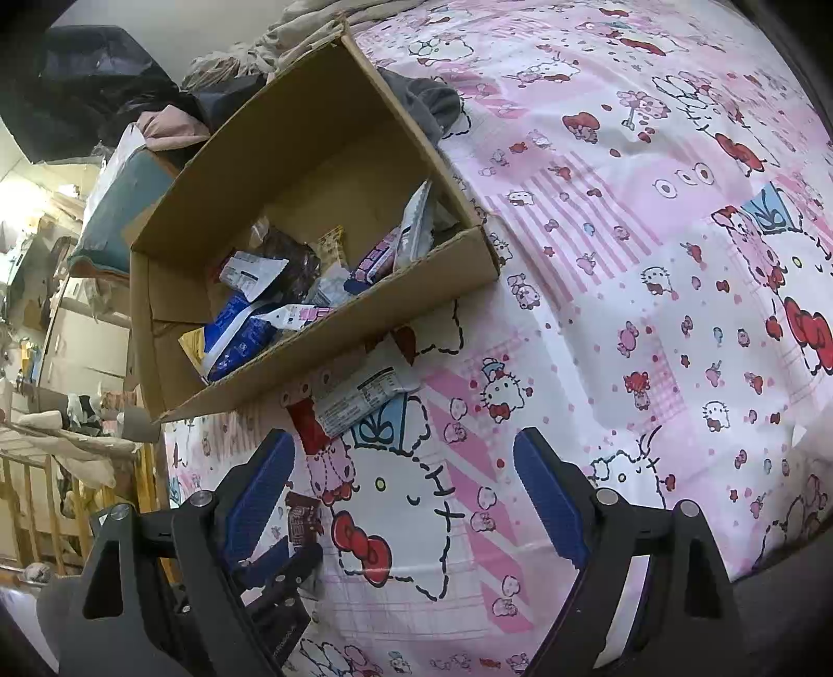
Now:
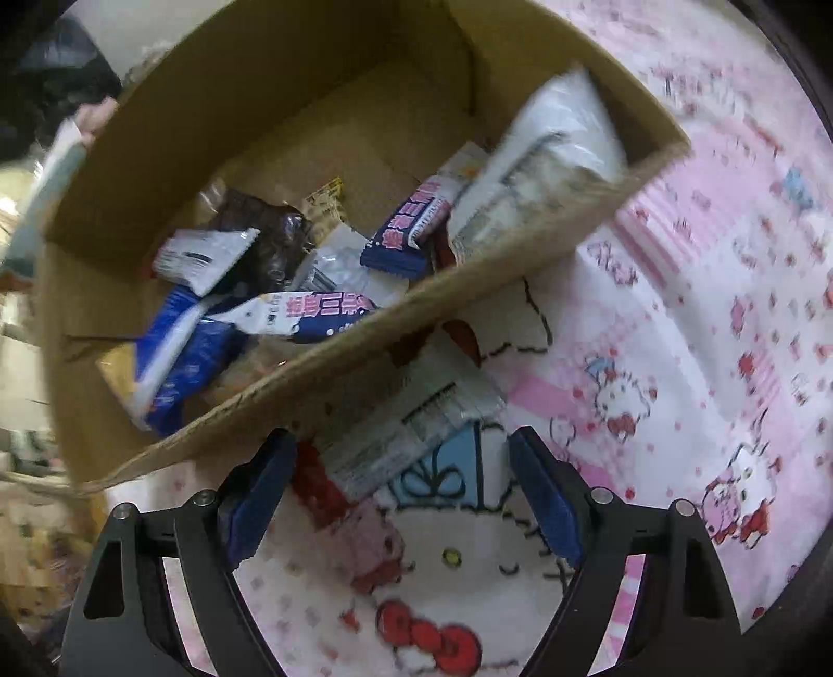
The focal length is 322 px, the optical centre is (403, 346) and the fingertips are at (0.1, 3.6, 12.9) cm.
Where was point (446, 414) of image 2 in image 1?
[382, 386]
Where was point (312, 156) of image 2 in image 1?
[326, 205]
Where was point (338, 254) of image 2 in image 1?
[333, 282]
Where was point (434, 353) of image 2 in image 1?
[383, 347]
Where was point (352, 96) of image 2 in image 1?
[354, 159]
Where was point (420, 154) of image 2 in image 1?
[395, 208]
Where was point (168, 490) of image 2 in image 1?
[215, 433]
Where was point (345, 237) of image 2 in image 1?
[337, 271]
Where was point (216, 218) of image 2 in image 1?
[262, 247]
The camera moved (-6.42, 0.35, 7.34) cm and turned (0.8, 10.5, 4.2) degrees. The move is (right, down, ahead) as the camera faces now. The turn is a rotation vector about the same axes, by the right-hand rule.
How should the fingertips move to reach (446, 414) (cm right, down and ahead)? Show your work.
In image 1: (382, 386)
Lens distortion: small
With the camera's turn undone = (382, 386) rotated by (-0.8, -10.5, -4.2) degrees = (325, 395)
Disparity in x = 325 − 446 = -121 px
Pixels from centre = 325 − 403 = -78 px
Depth = (focal length × move right − pixels from centre × move ahead) ÷ disparity = (322 × (-6.42) − (-78) × 7.34) ÷ (-121) = (-2067.24 − (-572.52)) ÷ (-121) = -1494.72 ÷ (-121) = 12.4 cm
Right of the camera = (x − centre x) × depth ÷ focal length = (446 − 403) × 12.4 ÷ 322 = 1.7 cm
Down from the camera = (y − centre y) × depth ÷ focal length = (414 − 346) × 12.4 ÷ 322 = 2.6 cm
From the fingertips = (right, down, depth) − fingertips = (1.7, 2.6, 12.4) − (0.1, 3.6, 12.9) = (1.6, -1.0, -0.5) cm
Would closing now pinch that exact spot? maybe
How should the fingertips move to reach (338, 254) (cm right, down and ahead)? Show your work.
In image 1: (333, 282)
Lens distortion: small
With the camera's turn undone = (333, 282) rotated by (-0.8, -10.5, -4.2) degrees = (263, 291)
Disparity in x = 263 − 338 = -75 px
Pixels from centre = 263 − 403 = -140 px
Depth = (focal length × move right − pixels from centre × move ahead) ÷ disparity = (322 × (-6.42) − (-140) × 7.34) ÷ (-75) = (-2067.24 − (-1027.6)) ÷ (-75) = -1039.64 ÷ (-75) = 13.9 cm
Right of the camera ≈ -2.9 cm
Down from the camera ≈ -4.1 cm
From the fingertips = (right, down, depth) − fingertips = (-2.9, -4.1, 13.9) − (0.1, 3.6, 12.9) = (-3.0, -7.7, 1.0) cm
Would closing now pinch that exact spot? no
